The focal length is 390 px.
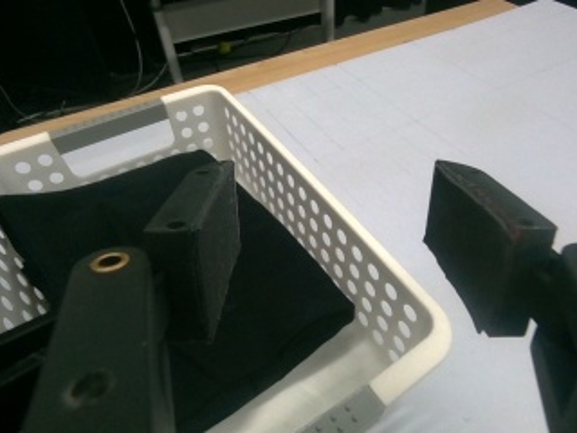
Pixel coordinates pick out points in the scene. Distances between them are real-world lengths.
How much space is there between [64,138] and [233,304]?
16.9cm

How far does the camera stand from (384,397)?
14.2 centimetres

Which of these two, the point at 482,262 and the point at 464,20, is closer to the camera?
the point at 482,262

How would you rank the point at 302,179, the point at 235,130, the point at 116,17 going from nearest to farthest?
the point at 302,179
the point at 235,130
the point at 116,17

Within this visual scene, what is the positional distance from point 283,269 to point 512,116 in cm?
30.9

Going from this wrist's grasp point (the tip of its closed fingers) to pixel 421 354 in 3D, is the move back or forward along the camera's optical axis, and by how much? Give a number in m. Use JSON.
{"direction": "forward", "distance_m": 0.044}

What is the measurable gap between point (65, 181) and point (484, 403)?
0.310 m

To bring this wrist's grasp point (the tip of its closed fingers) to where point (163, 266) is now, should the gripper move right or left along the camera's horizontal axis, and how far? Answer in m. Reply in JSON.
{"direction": "left", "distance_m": 0.036}

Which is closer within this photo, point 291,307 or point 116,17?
point 291,307

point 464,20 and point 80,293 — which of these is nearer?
point 80,293

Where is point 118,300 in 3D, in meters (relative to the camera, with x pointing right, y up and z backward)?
(-0.028, -0.014, -0.066)

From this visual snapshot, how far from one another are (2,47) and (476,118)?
1.765 meters

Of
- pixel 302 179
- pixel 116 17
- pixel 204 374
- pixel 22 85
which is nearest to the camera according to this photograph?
pixel 204 374

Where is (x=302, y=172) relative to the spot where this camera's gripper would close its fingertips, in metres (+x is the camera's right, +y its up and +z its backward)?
(-0.003, 0.022, -0.125)

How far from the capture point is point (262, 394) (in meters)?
0.216

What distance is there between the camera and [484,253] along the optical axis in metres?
0.083

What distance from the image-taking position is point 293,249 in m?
0.248

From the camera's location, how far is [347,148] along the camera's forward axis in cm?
36.6

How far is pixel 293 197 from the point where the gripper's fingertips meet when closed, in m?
0.148

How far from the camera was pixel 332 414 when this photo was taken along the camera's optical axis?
14.0cm

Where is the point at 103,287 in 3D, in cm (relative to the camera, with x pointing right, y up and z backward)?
(-3.2, -1.2, -6.9)

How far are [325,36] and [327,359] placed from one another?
5.877ft

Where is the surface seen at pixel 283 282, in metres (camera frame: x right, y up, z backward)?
(-0.002, -0.039, -0.233)

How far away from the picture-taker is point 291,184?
0.820 ft

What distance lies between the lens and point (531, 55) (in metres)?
0.478

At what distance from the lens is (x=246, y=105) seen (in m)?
0.430

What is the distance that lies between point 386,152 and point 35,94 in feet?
5.805
